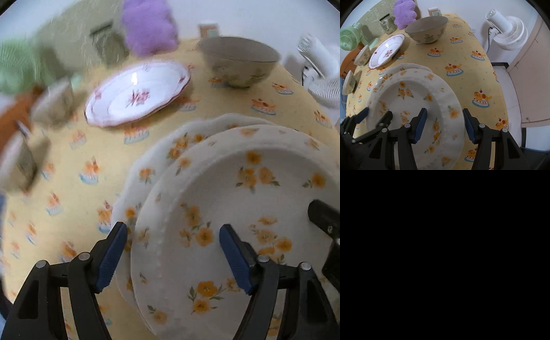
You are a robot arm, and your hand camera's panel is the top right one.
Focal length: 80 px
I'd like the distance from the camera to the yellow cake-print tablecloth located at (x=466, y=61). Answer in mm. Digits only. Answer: 181
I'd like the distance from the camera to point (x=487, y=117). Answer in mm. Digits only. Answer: 133
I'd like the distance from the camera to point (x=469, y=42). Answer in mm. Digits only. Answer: 208
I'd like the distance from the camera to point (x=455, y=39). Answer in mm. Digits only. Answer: 218
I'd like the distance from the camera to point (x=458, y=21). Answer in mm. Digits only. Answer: 272
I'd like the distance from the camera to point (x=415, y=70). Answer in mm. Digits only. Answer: 134
